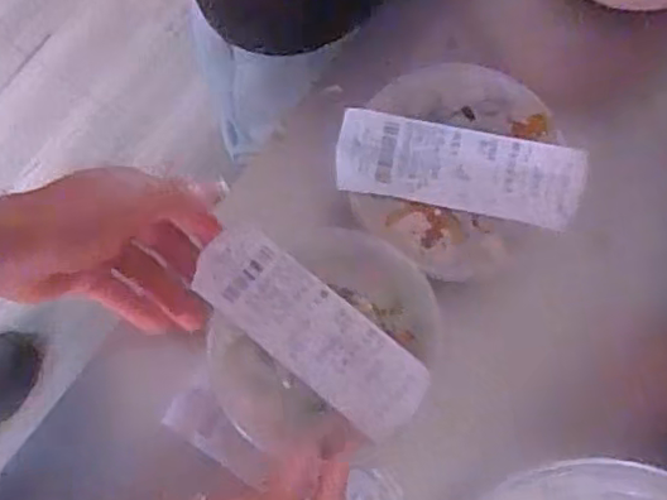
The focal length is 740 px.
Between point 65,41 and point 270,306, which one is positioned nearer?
point 270,306

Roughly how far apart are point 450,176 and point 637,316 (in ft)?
0.984

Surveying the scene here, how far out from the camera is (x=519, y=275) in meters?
0.721

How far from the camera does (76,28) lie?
149.9cm

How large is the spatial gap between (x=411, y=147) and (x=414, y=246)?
65 mm

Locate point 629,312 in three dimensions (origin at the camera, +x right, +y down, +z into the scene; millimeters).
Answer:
(268, 57, 673)

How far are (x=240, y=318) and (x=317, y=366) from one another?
55 millimetres

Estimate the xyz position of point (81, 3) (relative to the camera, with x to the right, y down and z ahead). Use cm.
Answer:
(-51.4, -50.4, 149.2)

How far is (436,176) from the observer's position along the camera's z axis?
1.557 feet

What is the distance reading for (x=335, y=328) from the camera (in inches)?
17.73

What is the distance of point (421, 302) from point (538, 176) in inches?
4.40

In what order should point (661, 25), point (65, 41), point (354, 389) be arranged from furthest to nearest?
point (65, 41) → point (661, 25) → point (354, 389)

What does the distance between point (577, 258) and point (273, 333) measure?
37.2 centimetres

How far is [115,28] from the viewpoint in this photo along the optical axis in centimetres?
148.5

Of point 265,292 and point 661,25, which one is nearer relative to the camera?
point 265,292

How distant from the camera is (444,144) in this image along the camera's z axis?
1.560 feet

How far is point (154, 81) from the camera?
1590mm

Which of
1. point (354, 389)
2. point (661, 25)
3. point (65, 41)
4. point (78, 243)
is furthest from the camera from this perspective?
point (65, 41)

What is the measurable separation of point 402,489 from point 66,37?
1307mm

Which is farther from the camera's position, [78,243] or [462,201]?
[462,201]

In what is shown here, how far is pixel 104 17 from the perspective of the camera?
148.0cm

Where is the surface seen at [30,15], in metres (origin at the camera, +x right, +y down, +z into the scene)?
(-0.632, -0.490, 1.525)

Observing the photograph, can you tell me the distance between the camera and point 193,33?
4.959ft
